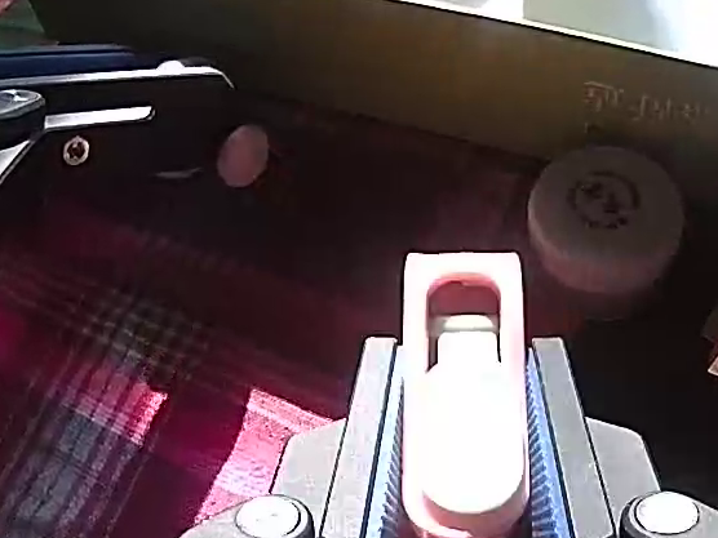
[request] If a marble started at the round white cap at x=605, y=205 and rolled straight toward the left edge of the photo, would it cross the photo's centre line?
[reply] yes
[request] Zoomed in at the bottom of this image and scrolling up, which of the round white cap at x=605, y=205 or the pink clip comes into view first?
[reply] the pink clip
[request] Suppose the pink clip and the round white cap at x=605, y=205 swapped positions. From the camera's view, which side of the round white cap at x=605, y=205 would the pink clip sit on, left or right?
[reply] right
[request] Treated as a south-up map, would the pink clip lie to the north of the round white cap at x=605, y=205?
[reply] yes
